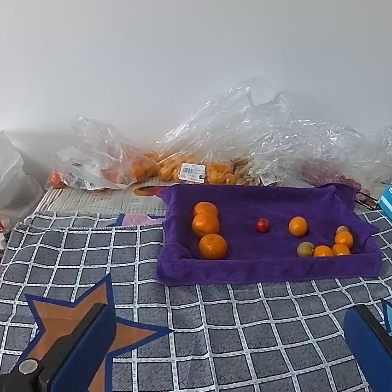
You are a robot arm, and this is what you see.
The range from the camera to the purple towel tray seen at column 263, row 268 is 36.3 centimeters.
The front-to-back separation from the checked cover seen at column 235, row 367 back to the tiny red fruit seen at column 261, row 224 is 20.4 centimeters.
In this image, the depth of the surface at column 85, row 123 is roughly 45.7 centimeters.
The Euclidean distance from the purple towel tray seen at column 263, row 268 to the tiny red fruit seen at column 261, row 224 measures 11.2 centimeters.
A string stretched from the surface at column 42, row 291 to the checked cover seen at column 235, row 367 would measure 26.8 centimeters.
